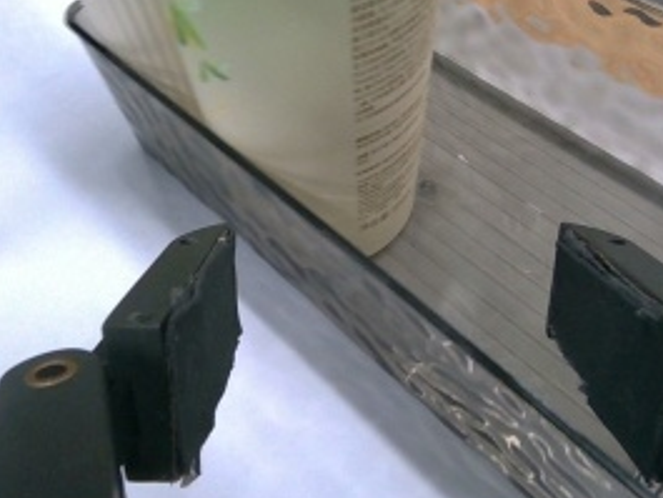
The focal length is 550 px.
Depth-wise, pixel [541, 86] or the green bottle seen at [318, 58]: which comes first? The green bottle seen at [318, 58].
Depth reading at pixel [569, 208]? Answer in metres. 0.24 metres.
Please give distance of the green bottle seen at [318, 58] from pixel [231, 186]. Answer in metres. 0.07 metres.
Depth estimate for pixel [111, 369], please. Answer in metres. 0.07 metres.
Of pixel [231, 186] and pixel [31, 111], which has the smaller depth? Pixel [231, 186].
the camera and pixel [386, 471] less than 0.088 metres apart? No.
Is pixel [113, 78] more distant from the camera than 0.42 metres? No.
Based on this photo, what's the distance between pixel [569, 208] and pixel [31, 111]? Answer in metres. 0.28 metres.
